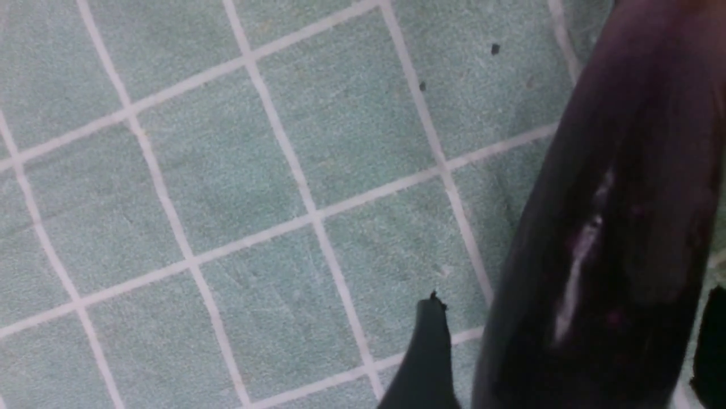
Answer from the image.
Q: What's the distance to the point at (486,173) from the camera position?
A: That's 0.149 metres.
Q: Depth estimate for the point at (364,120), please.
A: Roughly 0.148 metres.
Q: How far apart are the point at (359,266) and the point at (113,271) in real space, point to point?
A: Somewhere around 0.075 metres.
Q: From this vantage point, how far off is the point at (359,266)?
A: About 0.154 metres from the camera.
